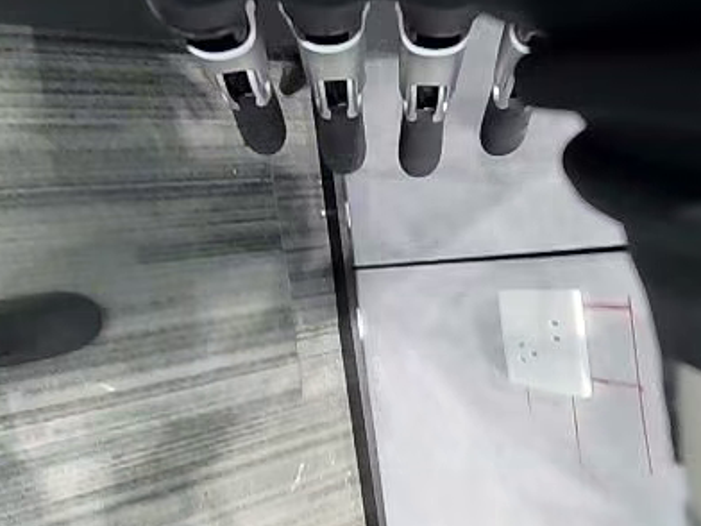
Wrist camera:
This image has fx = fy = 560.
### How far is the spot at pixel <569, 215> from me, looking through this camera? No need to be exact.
41 cm.

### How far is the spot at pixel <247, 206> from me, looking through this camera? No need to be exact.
70 cm.

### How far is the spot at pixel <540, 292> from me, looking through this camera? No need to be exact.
44 cm.

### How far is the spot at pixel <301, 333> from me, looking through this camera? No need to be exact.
73 cm.

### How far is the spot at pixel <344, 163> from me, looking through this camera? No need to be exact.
19 cm.

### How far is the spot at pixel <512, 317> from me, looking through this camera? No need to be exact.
48 cm.

